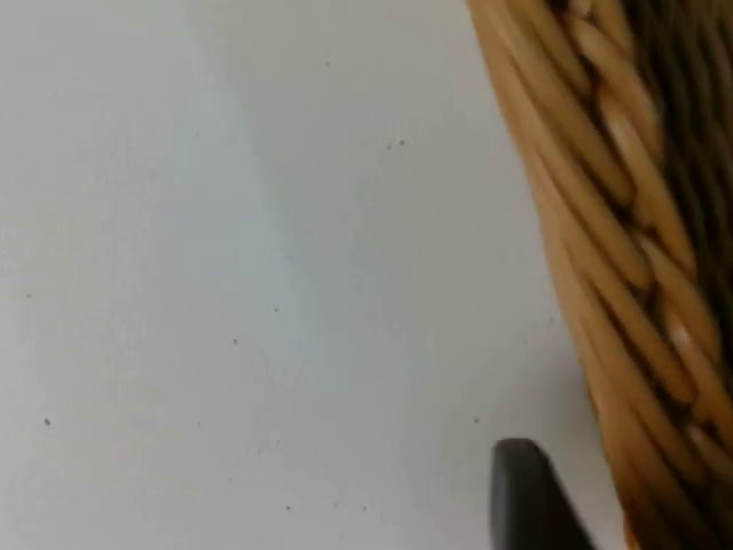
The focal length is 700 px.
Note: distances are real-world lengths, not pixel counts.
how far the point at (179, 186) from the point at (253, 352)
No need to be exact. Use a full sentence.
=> As the crow flies, the point at (179, 186) to the point at (253, 352) is 35 millimeters.
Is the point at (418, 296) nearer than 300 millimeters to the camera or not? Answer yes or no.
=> yes
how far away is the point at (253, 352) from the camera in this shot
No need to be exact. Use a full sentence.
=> From the look of it, the point at (253, 352) is 141 millimeters from the camera.
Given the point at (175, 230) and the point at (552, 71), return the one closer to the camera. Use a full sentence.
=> Between the point at (175, 230) and the point at (552, 71), the one more in the foreground is the point at (552, 71).
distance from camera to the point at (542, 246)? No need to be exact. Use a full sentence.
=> From the look of it, the point at (542, 246) is 150 millimeters from the camera.
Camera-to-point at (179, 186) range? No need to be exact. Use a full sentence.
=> From the look of it, the point at (179, 186) is 134 millimeters from the camera.
